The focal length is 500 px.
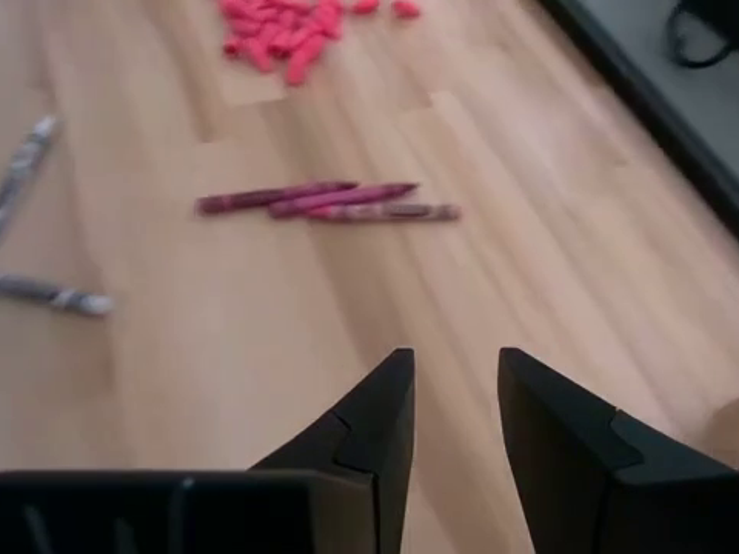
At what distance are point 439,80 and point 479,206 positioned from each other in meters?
0.118

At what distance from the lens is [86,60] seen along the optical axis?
0.339 m

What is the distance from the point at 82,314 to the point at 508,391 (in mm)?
226

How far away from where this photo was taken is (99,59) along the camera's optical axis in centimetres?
34.1

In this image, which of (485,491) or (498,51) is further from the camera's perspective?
(498,51)

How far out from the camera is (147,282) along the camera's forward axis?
0.263 metres

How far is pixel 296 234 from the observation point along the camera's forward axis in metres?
0.287

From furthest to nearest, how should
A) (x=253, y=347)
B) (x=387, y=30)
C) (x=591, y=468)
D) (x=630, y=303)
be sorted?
(x=387, y=30) > (x=630, y=303) > (x=253, y=347) > (x=591, y=468)

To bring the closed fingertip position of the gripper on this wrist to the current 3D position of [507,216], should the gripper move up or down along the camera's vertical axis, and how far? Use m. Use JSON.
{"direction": "up", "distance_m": 0.058}

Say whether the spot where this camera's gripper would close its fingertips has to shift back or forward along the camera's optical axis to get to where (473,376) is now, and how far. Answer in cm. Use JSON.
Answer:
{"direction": "forward", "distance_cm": 14.6}

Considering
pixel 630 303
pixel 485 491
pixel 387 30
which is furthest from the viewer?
pixel 387 30

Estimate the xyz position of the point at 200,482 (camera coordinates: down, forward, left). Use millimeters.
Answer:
(14, 36, 12)

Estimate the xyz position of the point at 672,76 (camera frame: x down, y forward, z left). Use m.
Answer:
(-0.757, 1.772, -1.138)

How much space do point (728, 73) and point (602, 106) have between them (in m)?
2.012

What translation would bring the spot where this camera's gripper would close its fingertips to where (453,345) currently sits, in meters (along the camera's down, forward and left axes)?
(0.017, 0.154, -0.024)

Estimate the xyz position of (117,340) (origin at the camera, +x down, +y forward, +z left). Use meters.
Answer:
(0.030, 0.246, 0.118)

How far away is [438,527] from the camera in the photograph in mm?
216

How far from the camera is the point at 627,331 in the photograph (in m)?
0.276

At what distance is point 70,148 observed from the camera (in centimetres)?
30.2

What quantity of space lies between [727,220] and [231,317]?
1.089ft

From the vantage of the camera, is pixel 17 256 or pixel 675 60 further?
pixel 675 60

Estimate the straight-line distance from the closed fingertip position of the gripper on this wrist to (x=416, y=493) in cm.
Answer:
13.8

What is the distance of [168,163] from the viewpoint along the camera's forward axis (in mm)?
303

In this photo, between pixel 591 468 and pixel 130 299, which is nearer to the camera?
pixel 591 468

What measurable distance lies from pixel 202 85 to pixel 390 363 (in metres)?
0.305

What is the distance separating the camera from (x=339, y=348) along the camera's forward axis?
10.01 inches

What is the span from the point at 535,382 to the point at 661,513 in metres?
0.037
